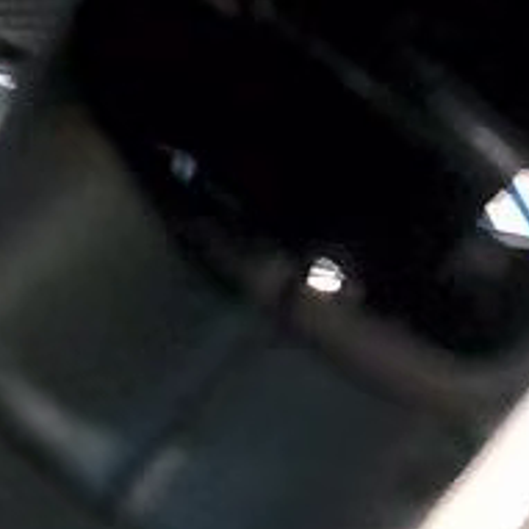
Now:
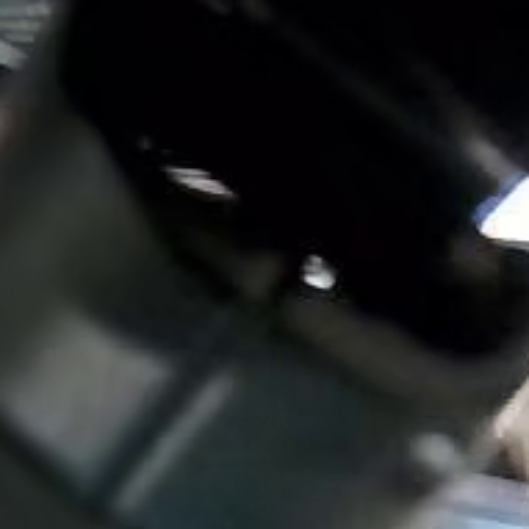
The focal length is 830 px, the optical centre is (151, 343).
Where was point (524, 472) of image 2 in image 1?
out of view
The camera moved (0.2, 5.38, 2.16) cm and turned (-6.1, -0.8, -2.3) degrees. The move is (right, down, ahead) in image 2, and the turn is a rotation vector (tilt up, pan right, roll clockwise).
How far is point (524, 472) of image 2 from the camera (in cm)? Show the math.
Match in image 1: out of view, so can't triangulate
Estimated depth ≈ 69.3 cm
